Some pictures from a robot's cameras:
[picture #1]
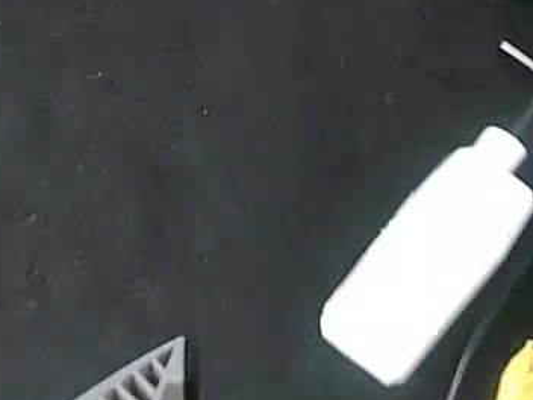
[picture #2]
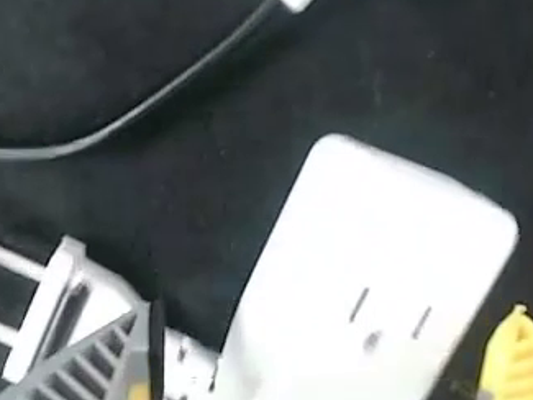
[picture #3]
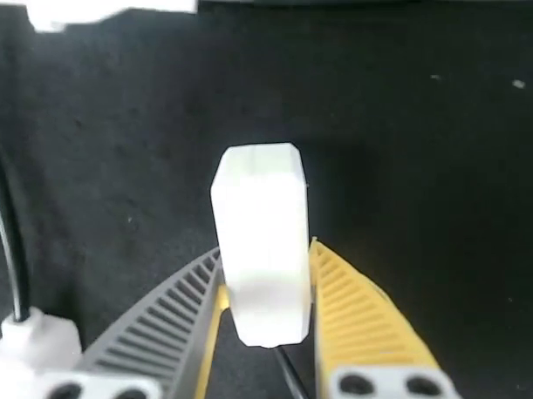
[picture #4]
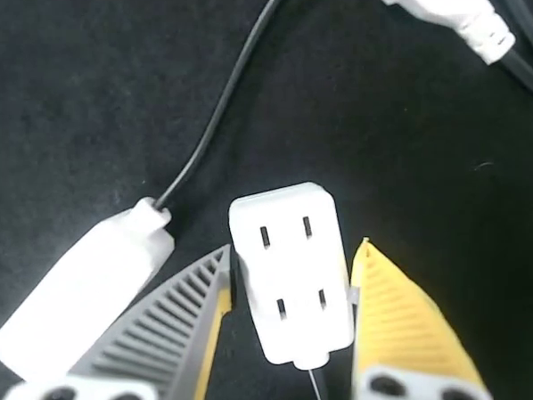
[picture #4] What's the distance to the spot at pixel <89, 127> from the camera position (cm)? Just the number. 12.0
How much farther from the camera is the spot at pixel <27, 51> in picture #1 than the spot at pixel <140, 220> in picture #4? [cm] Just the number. 7.4
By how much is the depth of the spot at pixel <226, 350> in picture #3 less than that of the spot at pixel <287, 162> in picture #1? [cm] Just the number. 2.7
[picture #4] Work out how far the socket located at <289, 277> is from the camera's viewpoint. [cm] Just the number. 11.3
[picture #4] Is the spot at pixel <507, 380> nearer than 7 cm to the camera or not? no
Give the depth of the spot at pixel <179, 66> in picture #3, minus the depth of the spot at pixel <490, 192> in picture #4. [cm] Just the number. -2.1
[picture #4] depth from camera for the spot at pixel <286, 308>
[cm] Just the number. 11.5
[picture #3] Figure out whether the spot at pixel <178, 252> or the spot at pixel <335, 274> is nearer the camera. spot at pixel <335, 274>
